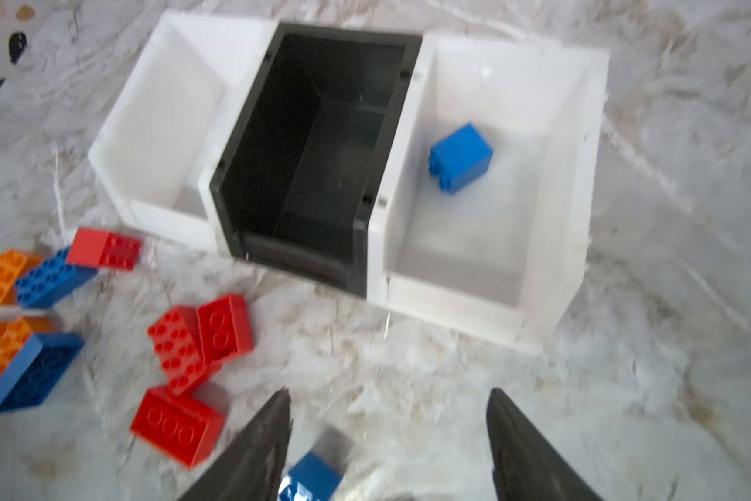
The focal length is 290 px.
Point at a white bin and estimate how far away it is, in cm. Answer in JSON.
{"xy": [478, 256], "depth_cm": 23.8}
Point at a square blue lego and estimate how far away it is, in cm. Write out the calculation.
Pixel: (460, 154)
Edges: (445, 138), (473, 180)
Size in the image = √((473 − 445)² + (180 − 138)²) = 50 px
True size ≈ 3.9 cm
Depth = focal length × true size ÷ size in the image = 290 × 3.9 ÷ 50 = 22.6 cm
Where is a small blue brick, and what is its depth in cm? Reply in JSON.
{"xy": [50, 281], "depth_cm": 28.3}
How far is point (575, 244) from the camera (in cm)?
15.8
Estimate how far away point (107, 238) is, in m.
0.272
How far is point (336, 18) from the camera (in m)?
0.334
